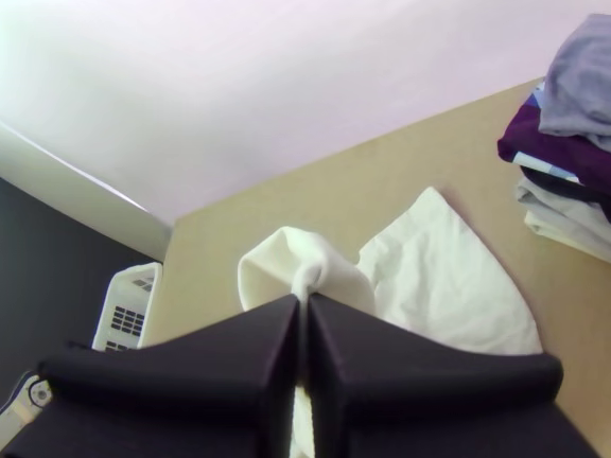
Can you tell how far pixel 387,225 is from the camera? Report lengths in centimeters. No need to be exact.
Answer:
48 cm.
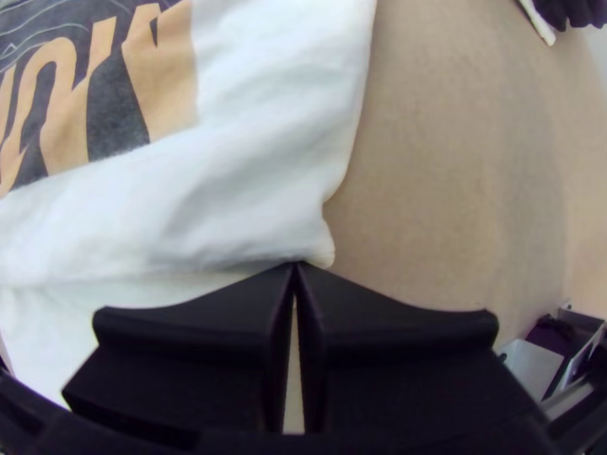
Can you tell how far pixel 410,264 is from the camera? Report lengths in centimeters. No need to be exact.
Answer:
14 cm.
